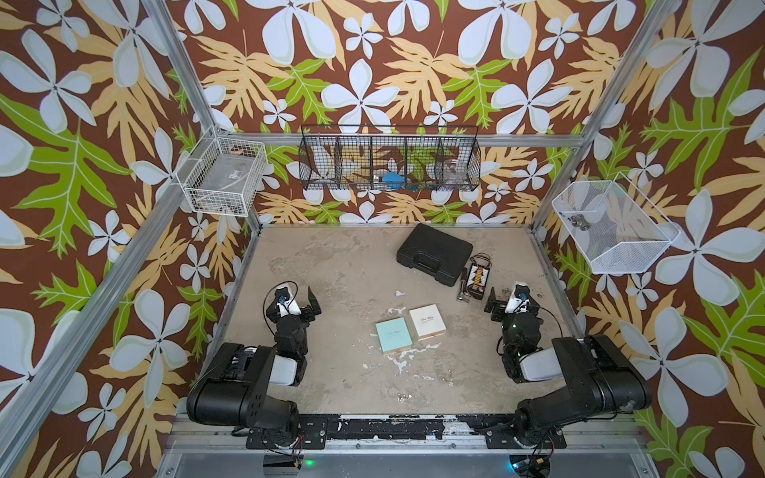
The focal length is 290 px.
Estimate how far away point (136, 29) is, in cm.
65.4
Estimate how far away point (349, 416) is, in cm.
79.7
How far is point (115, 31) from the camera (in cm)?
60.6
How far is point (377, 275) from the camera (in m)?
1.077
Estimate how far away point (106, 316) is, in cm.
53.7
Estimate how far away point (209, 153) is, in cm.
87.7
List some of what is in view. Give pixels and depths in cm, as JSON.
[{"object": "blue object in basket", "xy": [393, 180], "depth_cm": 95.6}, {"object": "black wire basket", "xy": [359, 158], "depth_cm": 99.4}, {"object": "black base mounting rail", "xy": [290, 430], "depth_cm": 67.0}, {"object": "black plastic tool case", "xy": [442, 255], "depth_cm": 106.3}, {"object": "yellow multimeter with leads", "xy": [481, 262], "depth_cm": 111.1}, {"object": "metal ratchet wrench", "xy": [463, 295], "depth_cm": 100.3}]
